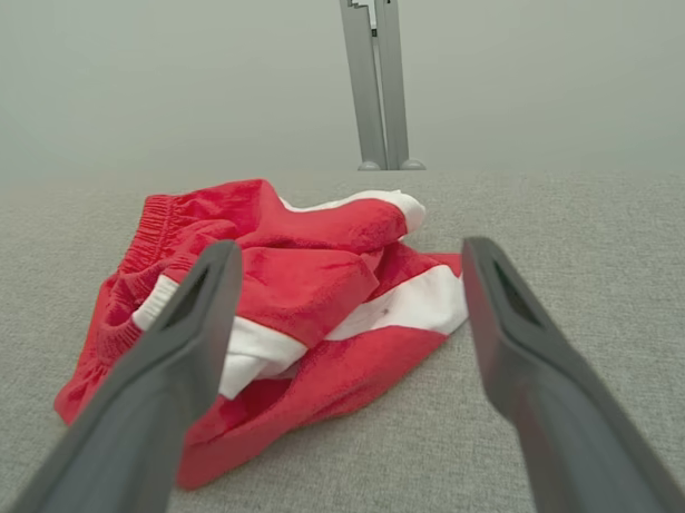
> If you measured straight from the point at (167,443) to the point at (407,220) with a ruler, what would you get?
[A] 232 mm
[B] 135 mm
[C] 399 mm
A
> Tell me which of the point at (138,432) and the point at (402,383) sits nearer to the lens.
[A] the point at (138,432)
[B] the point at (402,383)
A
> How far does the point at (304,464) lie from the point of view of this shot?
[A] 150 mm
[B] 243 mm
B
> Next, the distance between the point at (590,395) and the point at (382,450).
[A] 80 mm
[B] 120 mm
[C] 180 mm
C
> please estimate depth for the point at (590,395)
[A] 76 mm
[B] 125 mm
A
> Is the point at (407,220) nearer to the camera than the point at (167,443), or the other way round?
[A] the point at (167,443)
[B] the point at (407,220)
A
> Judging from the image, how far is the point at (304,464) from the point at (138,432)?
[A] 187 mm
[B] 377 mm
A
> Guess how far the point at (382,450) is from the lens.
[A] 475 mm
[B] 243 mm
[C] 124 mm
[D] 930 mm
B
